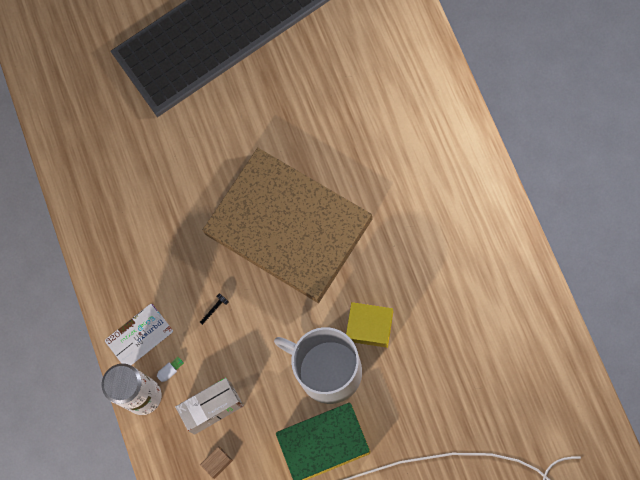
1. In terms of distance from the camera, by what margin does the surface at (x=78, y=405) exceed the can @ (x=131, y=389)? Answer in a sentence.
The depth of the surface at (x=78, y=405) exceeds that of the can @ (x=131, y=389) by 2.6 feet.
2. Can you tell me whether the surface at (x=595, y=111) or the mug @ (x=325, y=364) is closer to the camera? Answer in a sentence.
Comparing the surface at (x=595, y=111) with the mug @ (x=325, y=364), the nearer to the camera is the mug @ (x=325, y=364).
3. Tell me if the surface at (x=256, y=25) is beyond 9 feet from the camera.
no
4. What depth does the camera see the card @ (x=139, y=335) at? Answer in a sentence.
The card @ (x=139, y=335) has a depth from the camera of 5.6 feet.
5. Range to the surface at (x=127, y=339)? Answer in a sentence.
The surface at (x=127, y=339) lies at roughly 5.6 feet from the camera.
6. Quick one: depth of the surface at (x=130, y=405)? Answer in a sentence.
Seen from the camera, the surface at (x=130, y=405) lies at a depth of 5.2 feet.
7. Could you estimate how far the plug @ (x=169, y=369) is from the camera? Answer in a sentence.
The range from the camera to the plug @ (x=169, y=369) is 5.5 feet.
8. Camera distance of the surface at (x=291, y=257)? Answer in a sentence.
From the viewpoint of this photo, the surface at (x=291, y=257) is 5.5 feet away.
